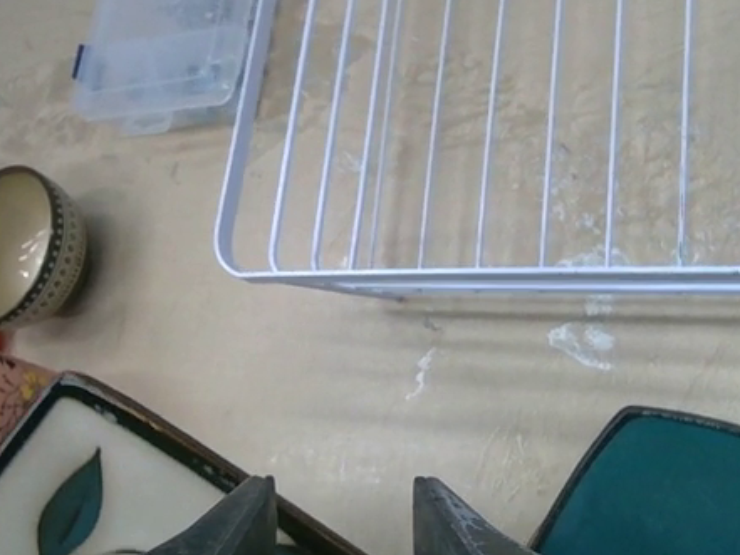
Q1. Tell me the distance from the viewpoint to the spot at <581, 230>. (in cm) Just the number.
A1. 36.3

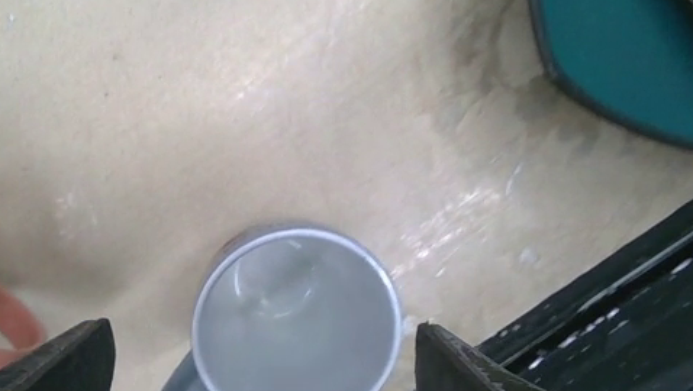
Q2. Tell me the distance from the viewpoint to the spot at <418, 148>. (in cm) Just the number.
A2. 29.5

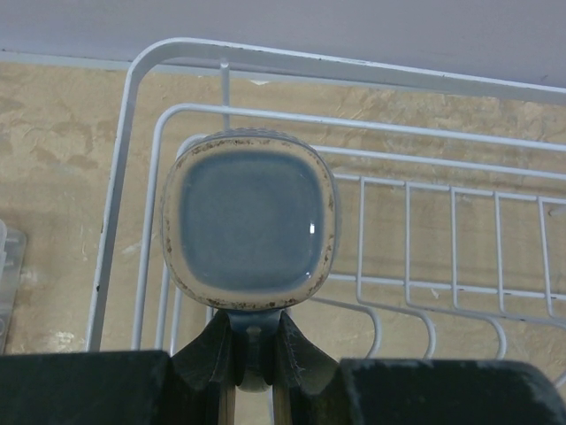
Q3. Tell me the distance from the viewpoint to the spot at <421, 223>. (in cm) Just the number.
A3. 26.2

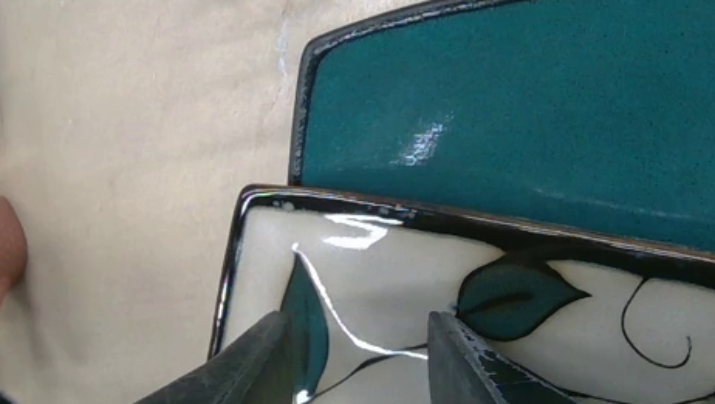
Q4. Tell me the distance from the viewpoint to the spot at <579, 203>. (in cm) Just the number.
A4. 13.7

